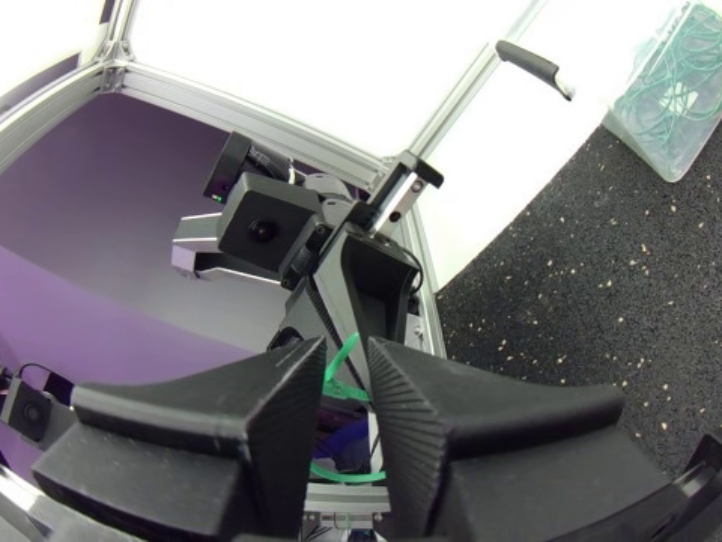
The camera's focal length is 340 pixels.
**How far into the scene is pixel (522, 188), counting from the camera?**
0.428 m.

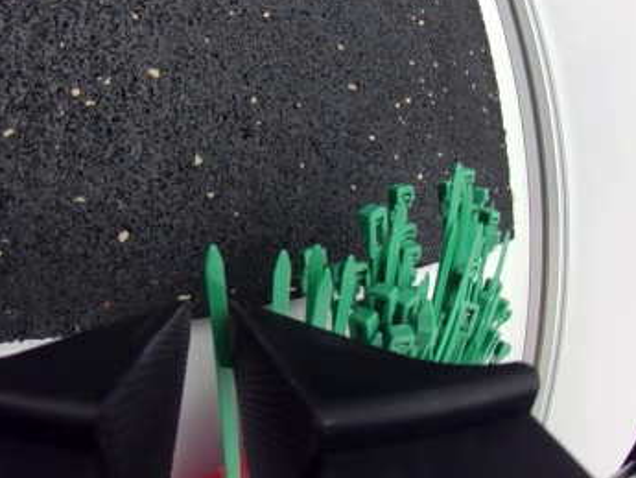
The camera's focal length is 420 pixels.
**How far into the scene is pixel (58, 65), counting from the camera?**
0.134 m.

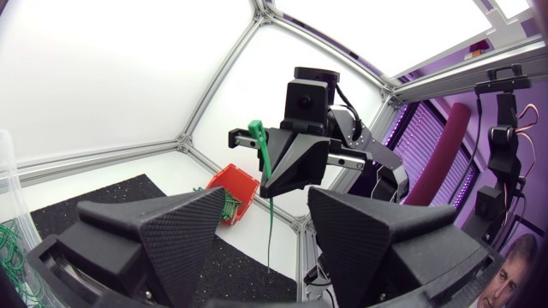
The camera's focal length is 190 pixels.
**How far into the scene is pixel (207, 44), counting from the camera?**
0.652 m.

